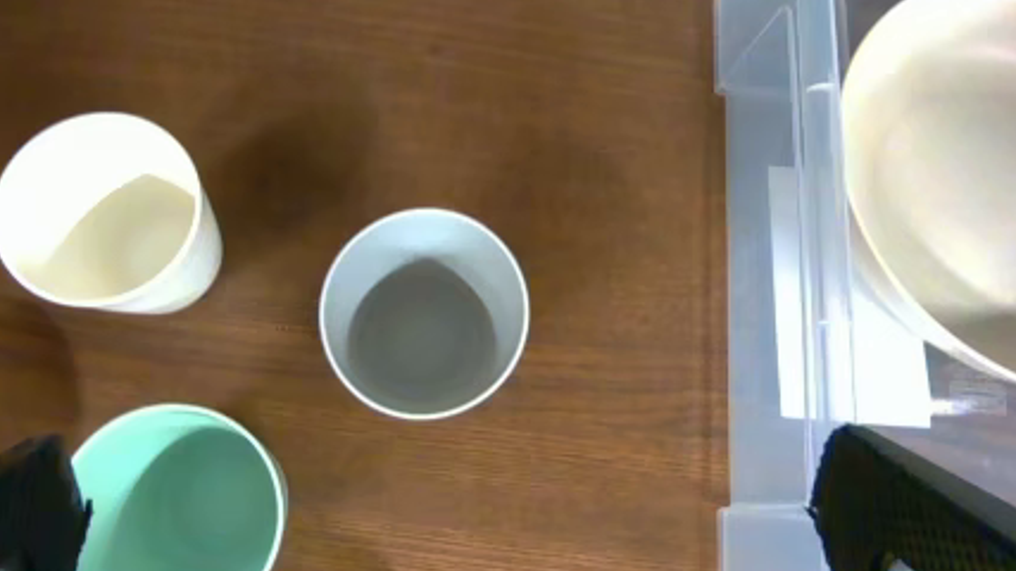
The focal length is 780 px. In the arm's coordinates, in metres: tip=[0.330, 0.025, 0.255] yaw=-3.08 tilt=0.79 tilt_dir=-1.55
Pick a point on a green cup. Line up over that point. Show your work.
Green cup: pixel (182, 481)
Spot straight below the gripper: (432, 468)
Offset right in the image ≈ -0.109 m
Offset up in the image ≈ -0.007 m
Image right, in the arm's axes = (cos(yaw), sin(yaw)) = (cos(-3.08), sin(-3.08)) = (-0.998, -0.062)
Image up, in the arm's axes = (-sin(yaw), cos(yaw)) = (0.062, -0.998)
Move = offset right × image right + offset up × image up = -0.109 × (-0.998, -0.062) + (-0.007) × (0.062, -0.998) = (0.108, 0.014) m
New position = tip + move = (0.330, 0.025) + (0.108, 0.014) = (0.438, 0.039) m
Length of the move = √(0.108² + 0.014²) = 0.109 m
Lined up before moving (within 0.02 m)? 0.109 ≥ 0.02, so no
